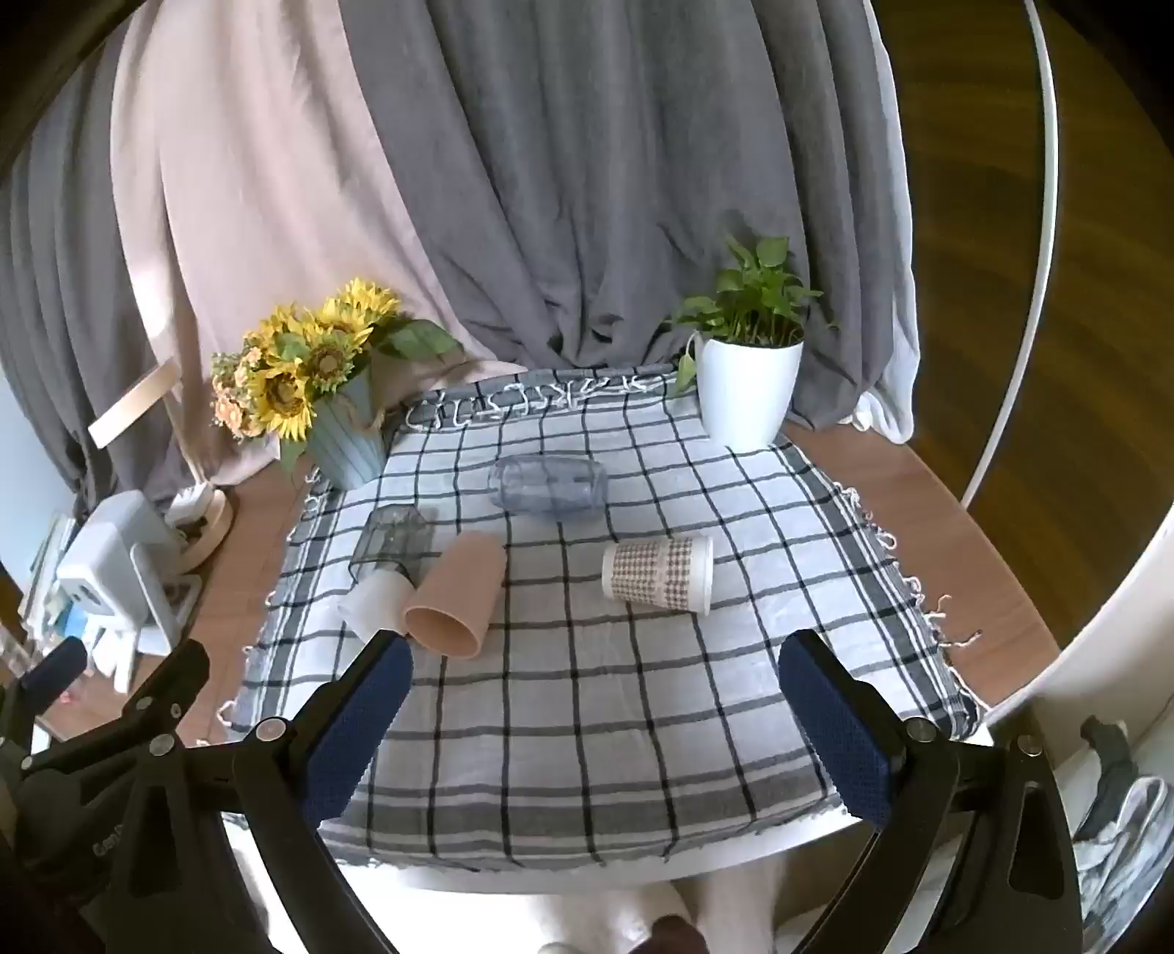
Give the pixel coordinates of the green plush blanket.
green plush blanket not found
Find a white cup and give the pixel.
(x=370, y=601)
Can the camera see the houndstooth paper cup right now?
yes
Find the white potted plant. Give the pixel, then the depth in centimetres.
(x=748, y=366), 47.6 cm
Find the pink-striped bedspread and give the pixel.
not in the image
